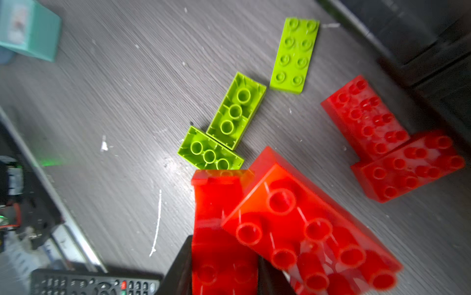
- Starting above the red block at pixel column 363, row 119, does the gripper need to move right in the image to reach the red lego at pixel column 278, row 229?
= no
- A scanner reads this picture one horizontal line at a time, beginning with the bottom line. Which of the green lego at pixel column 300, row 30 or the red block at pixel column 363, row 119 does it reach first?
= the red block
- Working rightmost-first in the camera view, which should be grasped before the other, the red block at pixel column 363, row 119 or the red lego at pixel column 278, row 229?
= the red block
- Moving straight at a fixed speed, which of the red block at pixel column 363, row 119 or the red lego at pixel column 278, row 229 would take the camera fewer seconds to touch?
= the red lego
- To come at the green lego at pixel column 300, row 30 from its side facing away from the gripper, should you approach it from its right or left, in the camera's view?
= right
